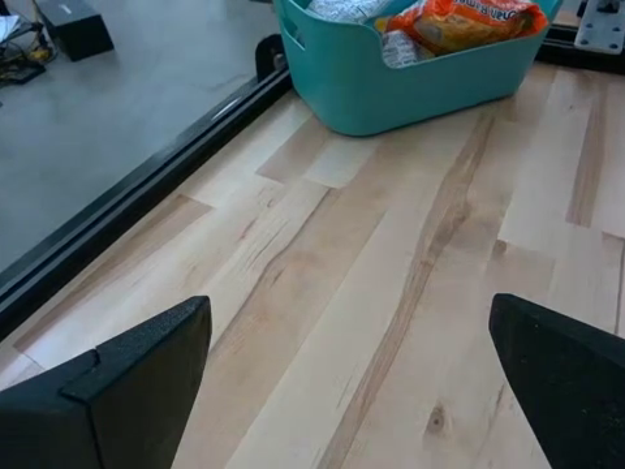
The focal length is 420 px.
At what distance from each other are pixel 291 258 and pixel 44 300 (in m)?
0.18

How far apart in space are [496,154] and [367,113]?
12.8cm

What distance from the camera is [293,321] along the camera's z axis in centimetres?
28.6

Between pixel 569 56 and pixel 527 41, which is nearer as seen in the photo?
pixel 527 41

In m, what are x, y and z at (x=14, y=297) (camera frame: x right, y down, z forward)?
(-0.207, 0.044, 0.291)

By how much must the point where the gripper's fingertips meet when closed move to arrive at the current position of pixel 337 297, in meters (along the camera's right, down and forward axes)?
(0.008, 0.024, 0.188)

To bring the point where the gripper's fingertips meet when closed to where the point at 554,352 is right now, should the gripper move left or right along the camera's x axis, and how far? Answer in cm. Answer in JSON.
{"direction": "right", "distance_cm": 3.7}

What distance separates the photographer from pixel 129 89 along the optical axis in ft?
7.84

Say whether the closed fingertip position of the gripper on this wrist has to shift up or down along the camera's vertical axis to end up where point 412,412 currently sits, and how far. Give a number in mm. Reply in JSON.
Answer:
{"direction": "down", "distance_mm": 82}

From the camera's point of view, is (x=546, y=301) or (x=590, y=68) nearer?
(x=546, y=301)

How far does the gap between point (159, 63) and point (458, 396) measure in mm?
2810

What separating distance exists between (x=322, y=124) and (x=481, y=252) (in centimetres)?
21.8

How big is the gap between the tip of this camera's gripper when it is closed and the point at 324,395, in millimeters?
159

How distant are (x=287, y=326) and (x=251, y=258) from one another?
0.221 ft

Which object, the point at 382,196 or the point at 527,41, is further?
the point at 527,41

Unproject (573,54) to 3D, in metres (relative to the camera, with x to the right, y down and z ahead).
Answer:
(0.311, -0.215, 0.499)

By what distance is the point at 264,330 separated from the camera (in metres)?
0.28

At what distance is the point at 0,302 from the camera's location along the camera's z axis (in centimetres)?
29.1

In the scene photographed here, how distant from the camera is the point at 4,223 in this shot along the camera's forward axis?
5.508 ft

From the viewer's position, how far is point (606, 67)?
1.614ft

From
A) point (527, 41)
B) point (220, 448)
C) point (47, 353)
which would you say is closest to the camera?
point (220, 448)

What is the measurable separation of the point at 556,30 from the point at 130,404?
64.4 cm

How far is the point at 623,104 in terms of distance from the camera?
1.463ft

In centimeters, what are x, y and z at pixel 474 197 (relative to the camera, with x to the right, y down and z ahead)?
(13.9, -3.2, 36.0)

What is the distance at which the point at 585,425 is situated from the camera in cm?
7.5

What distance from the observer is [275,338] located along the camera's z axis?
0.28 meters

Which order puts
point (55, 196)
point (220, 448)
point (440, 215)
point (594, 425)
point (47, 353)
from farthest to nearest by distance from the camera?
point (55, 196)
point (440, 215)
point (47, 353)
point (220, 448)
point (594, 425)
